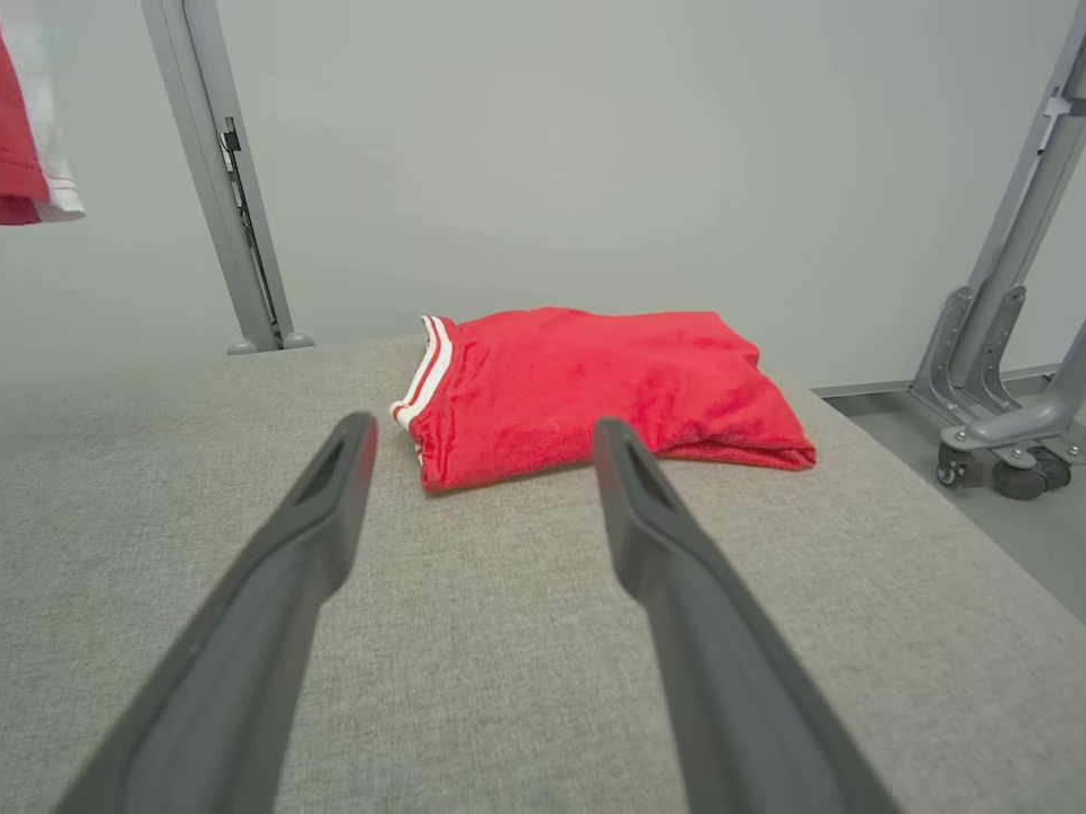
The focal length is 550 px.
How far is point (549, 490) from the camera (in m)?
0.272
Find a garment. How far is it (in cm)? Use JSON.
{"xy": [536, 371], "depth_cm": 32.2}
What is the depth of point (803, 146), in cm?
66.8
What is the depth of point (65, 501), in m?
0.273
